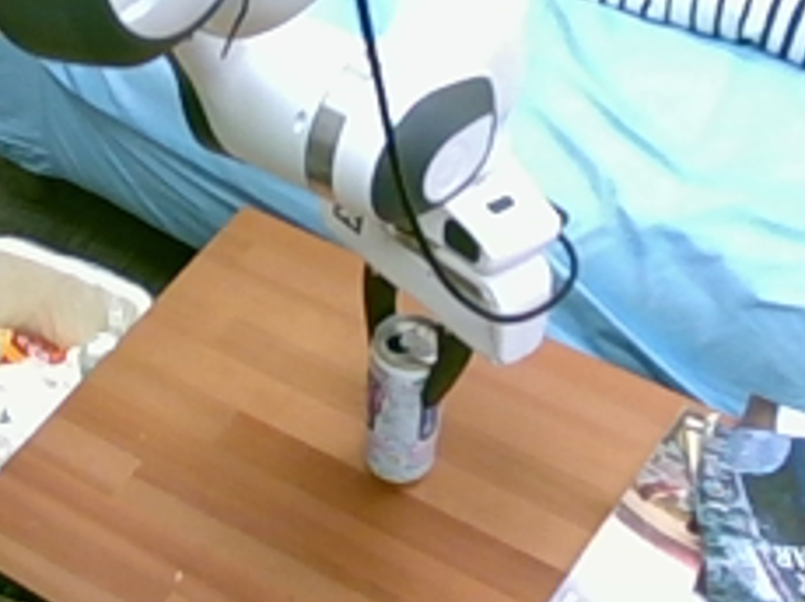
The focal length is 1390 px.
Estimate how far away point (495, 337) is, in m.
0.91
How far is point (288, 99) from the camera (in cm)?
80.2
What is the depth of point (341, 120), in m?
0.79
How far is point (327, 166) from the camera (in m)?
0.80
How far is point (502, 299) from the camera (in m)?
0.88
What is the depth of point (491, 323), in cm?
91.1
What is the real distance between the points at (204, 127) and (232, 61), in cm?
5.3
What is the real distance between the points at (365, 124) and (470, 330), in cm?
21.5
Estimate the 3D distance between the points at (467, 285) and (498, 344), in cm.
4.5
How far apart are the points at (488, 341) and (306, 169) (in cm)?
19.7
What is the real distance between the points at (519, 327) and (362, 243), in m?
0.15
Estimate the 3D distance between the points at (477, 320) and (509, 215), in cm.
8.0
